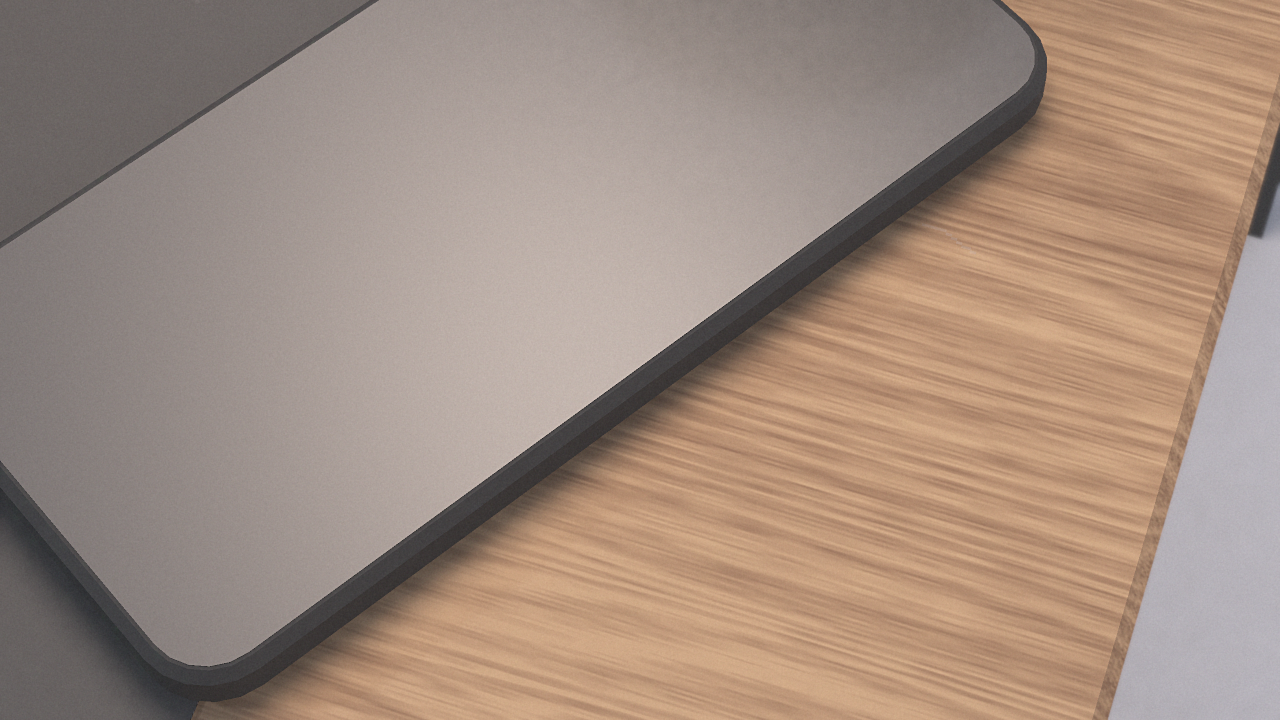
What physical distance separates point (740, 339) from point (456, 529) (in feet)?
0.17

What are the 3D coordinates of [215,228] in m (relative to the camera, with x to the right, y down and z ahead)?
(-0.059, -0.018, 0.430)

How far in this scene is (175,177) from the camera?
0.43m

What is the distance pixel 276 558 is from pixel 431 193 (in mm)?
60

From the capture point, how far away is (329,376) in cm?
41.8

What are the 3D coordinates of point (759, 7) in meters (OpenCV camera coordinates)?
(0.017, -0.051, 0.449)

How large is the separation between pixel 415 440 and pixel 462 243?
0.03 meters

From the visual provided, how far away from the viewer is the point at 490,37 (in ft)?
1.47

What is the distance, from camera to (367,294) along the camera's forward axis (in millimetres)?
424

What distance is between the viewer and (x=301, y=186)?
0.43 meters

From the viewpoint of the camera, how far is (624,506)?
0.42 m

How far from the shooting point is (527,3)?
450mm

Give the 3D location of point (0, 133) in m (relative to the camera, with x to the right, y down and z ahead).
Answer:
(-0.093, -0.033, 0.449)

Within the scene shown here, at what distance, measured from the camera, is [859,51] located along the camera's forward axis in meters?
0.45

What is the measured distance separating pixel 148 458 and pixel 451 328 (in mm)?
45

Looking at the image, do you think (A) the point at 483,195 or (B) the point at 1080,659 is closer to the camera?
(B) the point at 1080,659

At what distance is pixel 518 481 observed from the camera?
0.41 meters

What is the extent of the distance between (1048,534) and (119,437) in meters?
0.12

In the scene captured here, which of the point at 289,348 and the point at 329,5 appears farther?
the point at 329,5

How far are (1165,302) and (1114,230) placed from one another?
1.4 cm
